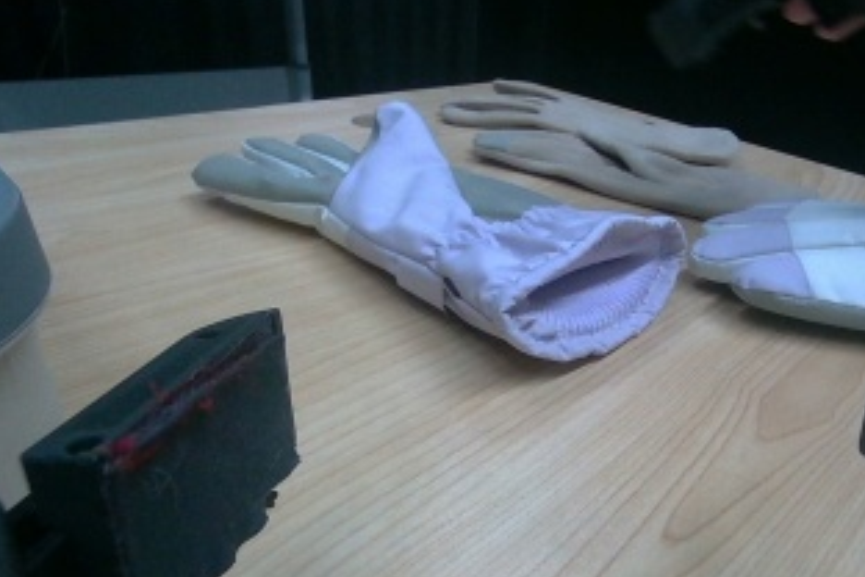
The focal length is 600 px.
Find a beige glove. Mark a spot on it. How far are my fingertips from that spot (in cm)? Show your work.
Where the fingertips would meet: at (575, 351), depth ≈ 11.2 cm
Beige glove: at (528, 106), depth ≈ 50.6 cm
Ahead = object depth - fingertip depth = 50.6 - 11.2 = 39.4 cm
Right of the fingertips ≈ -0.2 cm
Down from the fingertips ≈ -18.3 cm
Total distance = √(ahead² + right² + down²) = √(39.4² + (-0.2)² + (-18.3)²) = 43.4 cm
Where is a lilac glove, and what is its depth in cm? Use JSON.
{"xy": [841, 264], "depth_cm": 24.7}
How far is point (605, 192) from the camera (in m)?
0.386
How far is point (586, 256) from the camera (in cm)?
22.2
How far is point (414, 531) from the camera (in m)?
0.154
